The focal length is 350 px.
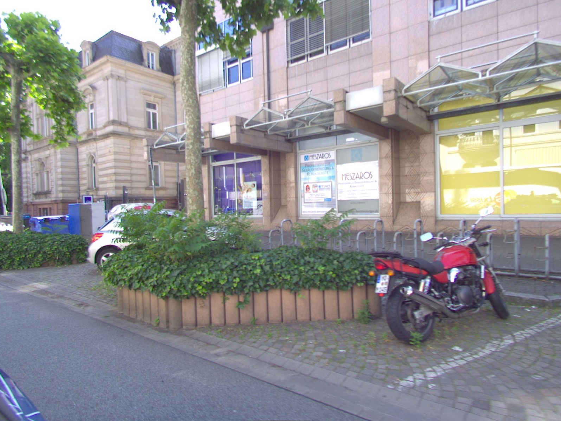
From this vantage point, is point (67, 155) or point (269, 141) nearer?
point (269, 141)

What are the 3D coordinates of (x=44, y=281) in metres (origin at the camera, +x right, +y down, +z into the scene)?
(-5.33, 1.55, 7.93)

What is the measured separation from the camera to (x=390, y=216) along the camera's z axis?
11907mm

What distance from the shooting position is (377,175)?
12.3 m

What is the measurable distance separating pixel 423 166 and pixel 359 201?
2.72 metres

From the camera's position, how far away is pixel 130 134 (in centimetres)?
2688

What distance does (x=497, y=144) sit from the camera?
1062 centimetres

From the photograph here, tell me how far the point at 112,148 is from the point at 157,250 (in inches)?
914

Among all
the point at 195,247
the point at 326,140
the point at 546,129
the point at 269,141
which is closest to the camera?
the point at 195,247

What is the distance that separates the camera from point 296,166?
47.1 ft

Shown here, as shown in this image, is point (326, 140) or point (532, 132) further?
point (326, 140)

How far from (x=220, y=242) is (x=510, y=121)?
9.22 meters

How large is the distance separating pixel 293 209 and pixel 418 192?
4888mm

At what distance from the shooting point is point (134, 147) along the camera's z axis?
27.0 m

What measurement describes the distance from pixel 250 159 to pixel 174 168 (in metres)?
15.9

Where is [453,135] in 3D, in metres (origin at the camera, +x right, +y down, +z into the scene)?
(5.64, -2.38, 11.38)

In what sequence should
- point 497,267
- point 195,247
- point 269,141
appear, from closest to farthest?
point 497,267
point 195,247
point 269,141

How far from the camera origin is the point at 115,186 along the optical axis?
25802mm

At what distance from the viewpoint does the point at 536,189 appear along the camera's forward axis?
10.1 m

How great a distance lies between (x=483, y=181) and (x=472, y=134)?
149cm

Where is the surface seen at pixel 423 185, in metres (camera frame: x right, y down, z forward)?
(4.88, -0.85, 11.93)

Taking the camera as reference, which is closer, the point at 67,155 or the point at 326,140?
the point at 326,140

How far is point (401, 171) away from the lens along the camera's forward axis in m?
12.3
